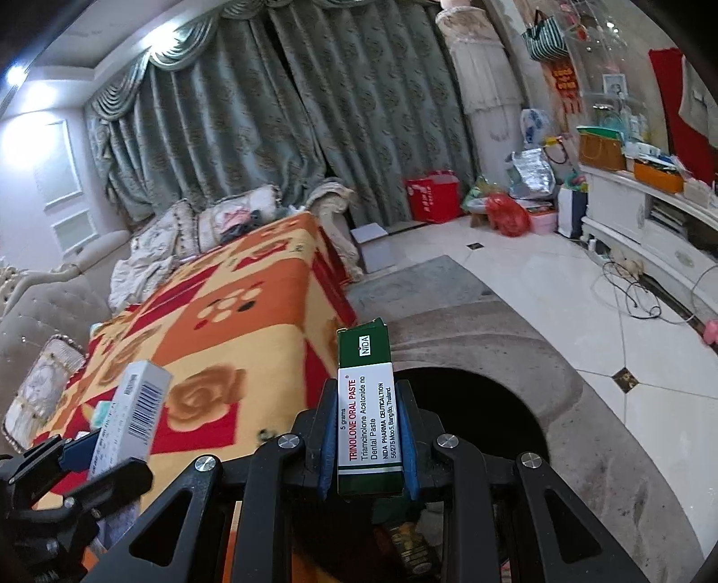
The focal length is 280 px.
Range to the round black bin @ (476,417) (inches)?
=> approx. 8.8in
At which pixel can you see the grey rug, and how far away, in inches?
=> (516,323), 35.9in
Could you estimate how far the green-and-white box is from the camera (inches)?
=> approx. 4.0in
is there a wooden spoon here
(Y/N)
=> N
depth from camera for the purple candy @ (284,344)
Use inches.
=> no purple candy visible
